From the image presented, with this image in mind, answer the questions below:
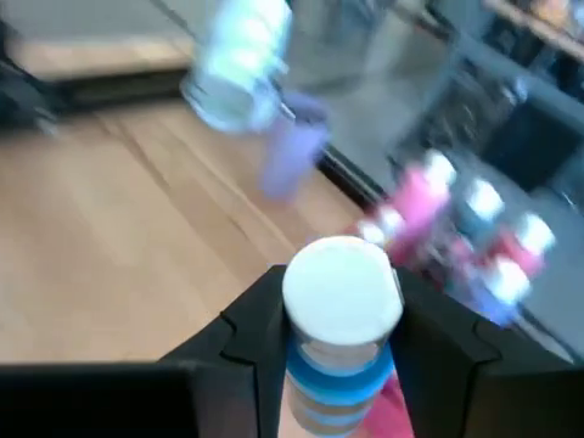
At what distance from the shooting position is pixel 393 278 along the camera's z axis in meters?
0.093

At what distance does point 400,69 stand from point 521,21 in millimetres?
1086

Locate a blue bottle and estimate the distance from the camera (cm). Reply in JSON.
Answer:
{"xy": [335, 364], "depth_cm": 8.9}

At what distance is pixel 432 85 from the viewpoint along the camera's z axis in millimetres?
3297

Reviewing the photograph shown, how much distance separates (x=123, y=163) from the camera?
51.1 cm

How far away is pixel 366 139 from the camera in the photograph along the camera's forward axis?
96.02 inches

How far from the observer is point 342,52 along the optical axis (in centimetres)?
328.3

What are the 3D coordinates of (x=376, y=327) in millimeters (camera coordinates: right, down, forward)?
(18, 23, 82)

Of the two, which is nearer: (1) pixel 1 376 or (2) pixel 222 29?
(1) pixel 1 376

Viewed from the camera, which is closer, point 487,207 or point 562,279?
point 487,207

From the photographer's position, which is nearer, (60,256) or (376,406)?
(376,406)

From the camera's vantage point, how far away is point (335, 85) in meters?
2.814

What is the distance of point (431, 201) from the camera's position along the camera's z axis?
0.438m

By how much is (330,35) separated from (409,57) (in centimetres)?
84.2

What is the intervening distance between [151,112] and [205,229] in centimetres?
23.4

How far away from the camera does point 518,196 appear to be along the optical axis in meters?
2.517

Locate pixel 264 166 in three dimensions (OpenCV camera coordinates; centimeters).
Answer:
(-3.6, -7.1, 53.2)

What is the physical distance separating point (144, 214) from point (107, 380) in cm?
45.9
